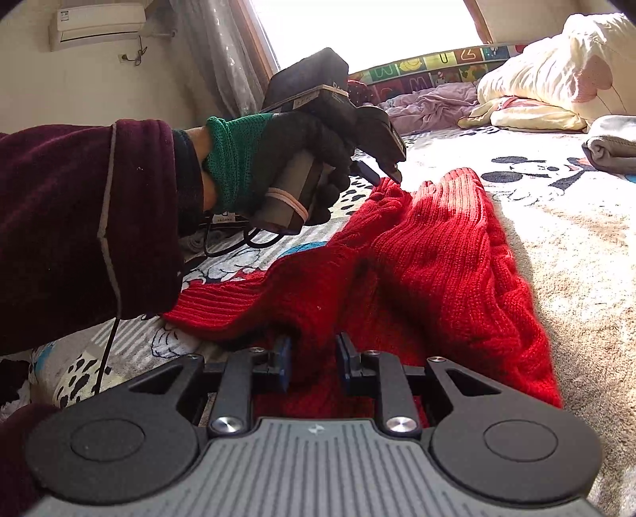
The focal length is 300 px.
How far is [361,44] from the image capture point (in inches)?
54.52

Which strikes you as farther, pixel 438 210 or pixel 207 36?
pixel 207 36

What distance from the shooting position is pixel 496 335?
3.83 inches

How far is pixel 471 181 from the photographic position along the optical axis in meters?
0.276

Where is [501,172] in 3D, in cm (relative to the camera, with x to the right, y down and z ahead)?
(28.6, -14.7, 37.0)

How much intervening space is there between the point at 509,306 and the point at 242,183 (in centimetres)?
18.2

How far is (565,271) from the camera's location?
0.500 feet

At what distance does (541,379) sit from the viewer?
8.8 cm

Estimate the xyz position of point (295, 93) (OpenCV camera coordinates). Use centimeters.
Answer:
(-1.6, -15.0, 22.2)

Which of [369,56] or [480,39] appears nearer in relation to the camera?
[480,39]

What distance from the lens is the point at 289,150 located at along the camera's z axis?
0.657ft

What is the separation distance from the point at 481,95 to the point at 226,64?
1.608 metres

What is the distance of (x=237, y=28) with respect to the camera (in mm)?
1540

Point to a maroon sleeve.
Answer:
[79,222]

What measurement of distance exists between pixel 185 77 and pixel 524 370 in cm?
264.9

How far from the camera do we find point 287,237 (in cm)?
40.1

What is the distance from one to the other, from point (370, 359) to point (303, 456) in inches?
2.02
